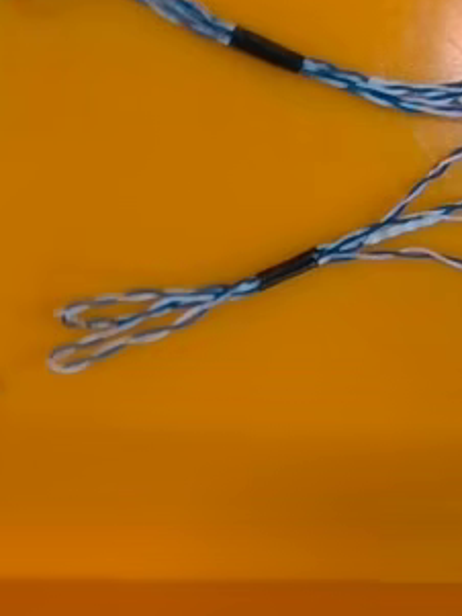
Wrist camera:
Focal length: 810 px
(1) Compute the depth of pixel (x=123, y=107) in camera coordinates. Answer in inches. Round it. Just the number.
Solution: 8
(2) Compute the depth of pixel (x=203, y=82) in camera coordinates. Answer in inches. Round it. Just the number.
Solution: 8
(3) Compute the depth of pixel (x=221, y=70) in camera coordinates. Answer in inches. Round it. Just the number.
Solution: 8
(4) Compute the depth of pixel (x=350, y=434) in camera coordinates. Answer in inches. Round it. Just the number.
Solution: 10
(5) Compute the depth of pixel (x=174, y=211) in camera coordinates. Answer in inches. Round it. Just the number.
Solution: 9
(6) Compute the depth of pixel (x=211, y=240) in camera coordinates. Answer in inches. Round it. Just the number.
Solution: 9
